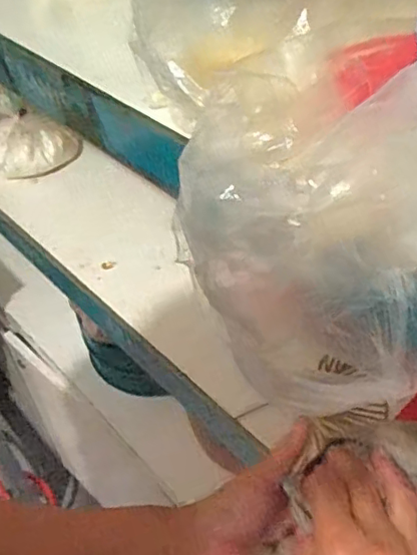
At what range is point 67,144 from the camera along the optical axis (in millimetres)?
813

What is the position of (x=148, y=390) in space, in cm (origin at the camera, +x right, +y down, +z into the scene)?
(-9.2, 17.4, 91.3)

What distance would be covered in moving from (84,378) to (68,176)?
1.085 feet

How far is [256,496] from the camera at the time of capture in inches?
16.03

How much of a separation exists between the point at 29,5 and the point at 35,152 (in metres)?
0.23

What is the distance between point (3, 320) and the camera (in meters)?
1.05

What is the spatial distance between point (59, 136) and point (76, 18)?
0.25 meters

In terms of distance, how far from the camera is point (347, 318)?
21.8 centimetres

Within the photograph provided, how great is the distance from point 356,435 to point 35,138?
22.92 inches

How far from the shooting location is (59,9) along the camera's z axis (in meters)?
0.58

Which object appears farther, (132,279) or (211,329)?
(132,279)

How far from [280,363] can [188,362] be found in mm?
339

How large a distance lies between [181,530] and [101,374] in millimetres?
529

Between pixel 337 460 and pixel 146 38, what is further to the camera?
pixel 337 460

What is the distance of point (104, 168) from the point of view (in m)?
0.83

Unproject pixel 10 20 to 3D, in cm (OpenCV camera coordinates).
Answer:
(-20.4, -26.5, 60.4)

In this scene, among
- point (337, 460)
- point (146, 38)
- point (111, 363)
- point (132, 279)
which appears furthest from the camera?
point (111, 363)

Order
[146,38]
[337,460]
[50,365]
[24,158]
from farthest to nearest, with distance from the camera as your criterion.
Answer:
[50,365], [24,158], [337,460], [146,38]

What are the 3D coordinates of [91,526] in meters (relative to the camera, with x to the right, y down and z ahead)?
(-0.079, 0.169, 0.404)

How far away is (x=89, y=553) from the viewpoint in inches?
15.62

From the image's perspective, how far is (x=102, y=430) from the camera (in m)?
0.98

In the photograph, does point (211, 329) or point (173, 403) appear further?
point (173, 403)

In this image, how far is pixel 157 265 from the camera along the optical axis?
66.1 centimetres
